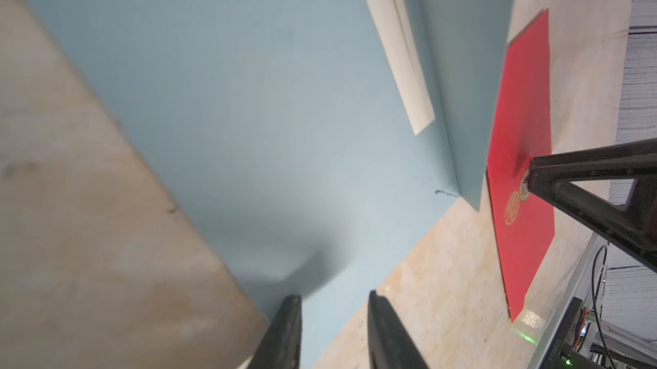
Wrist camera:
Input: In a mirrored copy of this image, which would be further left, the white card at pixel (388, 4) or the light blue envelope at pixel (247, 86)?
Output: the white card
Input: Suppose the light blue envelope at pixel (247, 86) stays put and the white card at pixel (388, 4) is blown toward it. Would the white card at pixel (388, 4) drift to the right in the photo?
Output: no
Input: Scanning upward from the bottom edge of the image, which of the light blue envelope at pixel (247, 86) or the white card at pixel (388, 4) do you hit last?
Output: the white card
